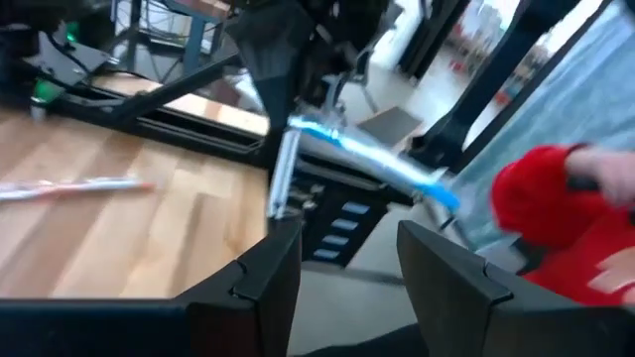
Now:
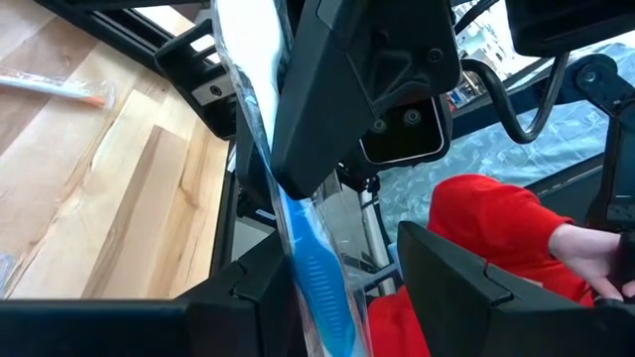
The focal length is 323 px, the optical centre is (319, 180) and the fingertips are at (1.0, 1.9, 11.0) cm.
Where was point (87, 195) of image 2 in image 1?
[149, 261]
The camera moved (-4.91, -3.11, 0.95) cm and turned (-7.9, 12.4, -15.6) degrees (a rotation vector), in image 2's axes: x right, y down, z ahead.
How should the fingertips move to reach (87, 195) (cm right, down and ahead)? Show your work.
In image 1: (149, 261)
Lens distortion: small
With the camera's turn undone = (149, 261) rotated by (7.9, -12.4, 15.6) degrees = (38, 159)
Disparity in x = 38 - 87 = -49 px
Pixels from centre = 38 - 319 = -281 px
Depth = (focal length * move right - pixels from centre * move ahead) / disparity = (323 * (-4.91) - (-281) * 0.95) / (-49) = (-1585.93 - (-266.95)) / (-49) = -1318.98 / (-49) = 26.9 cm
Right of the camera ≈ -19.6 cm
Down from the camera ≈ 1.3 cm
From the fingertips = (right, down, depth) - fingertips = (-19.6, 1.3, 26.9) - (1.0, 1.9, 11.0) = (-20.6, -0.6, 15.9) cm
Between the fingers? no
